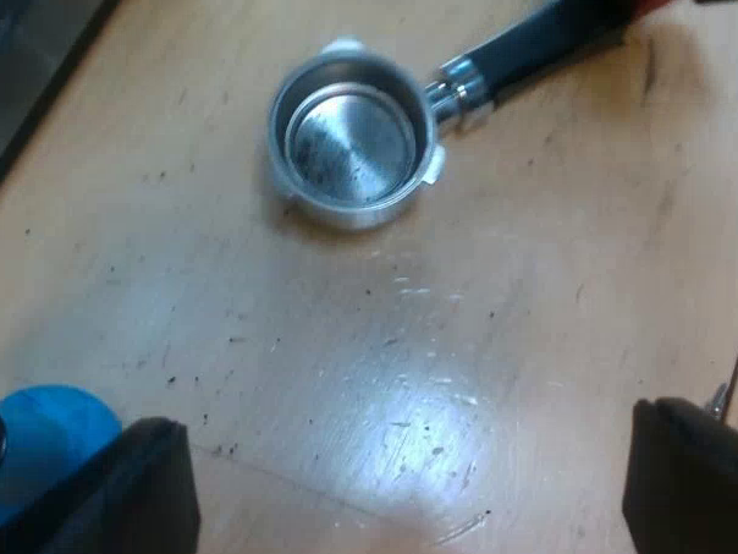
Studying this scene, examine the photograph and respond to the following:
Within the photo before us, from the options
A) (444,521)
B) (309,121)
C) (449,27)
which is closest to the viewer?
(444,521)

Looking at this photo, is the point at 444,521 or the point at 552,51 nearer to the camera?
the point at 444,521

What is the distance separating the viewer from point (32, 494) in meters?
0.22

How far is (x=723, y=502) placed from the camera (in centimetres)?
8.8

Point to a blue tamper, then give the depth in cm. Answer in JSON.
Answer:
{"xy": [47, 444], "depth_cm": 21.6}

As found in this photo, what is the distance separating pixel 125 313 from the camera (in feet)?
0.90

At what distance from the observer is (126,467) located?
9.7cm

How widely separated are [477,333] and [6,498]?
0.16 metres

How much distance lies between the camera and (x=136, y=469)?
0.10 m

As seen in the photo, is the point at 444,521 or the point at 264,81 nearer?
the point at 444,521

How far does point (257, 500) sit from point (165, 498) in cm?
15.7

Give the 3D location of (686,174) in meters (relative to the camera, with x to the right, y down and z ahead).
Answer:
(0.131, -0.043, 0.308)

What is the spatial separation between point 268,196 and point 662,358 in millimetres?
165

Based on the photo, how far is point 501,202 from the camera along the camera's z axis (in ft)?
0.98

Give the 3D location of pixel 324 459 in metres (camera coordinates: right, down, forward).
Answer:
(-0.016, 0.065, 0.262)

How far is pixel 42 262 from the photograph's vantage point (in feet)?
0.91

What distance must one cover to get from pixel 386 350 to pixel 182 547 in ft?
0.55

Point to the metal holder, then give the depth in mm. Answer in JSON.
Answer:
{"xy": [352, 138], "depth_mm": 291}

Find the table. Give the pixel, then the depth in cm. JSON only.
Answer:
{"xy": [450, 352], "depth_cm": 27.7}

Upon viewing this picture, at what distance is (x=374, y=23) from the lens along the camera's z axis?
1.051 feet
